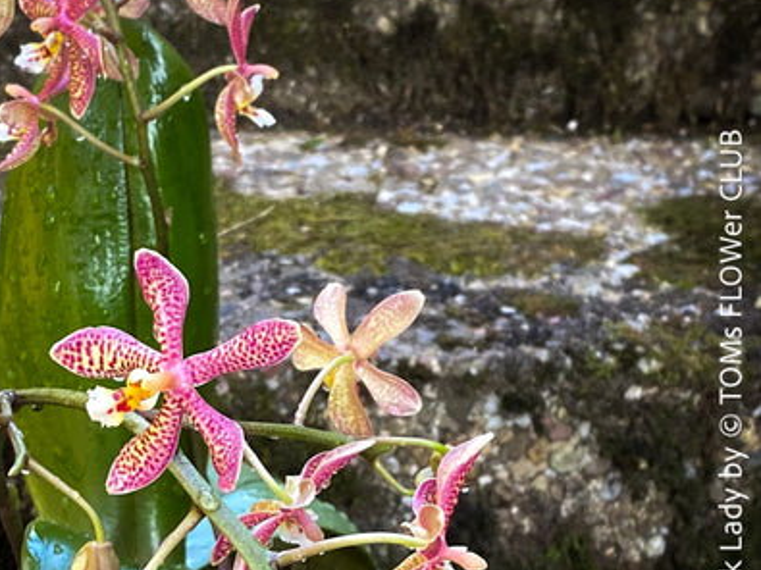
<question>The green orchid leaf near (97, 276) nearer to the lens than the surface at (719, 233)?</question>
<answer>Yep.</answer>
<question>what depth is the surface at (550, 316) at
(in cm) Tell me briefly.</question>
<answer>I'd say 68.2cm.</answer>
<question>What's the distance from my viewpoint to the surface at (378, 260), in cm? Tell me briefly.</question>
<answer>I'd say 71.0cm.</answer>
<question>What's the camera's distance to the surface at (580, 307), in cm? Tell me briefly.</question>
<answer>Close to 68.6cm.</answer>
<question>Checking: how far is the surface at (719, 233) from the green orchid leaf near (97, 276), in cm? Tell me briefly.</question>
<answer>Close to 31.8cm.</answer>
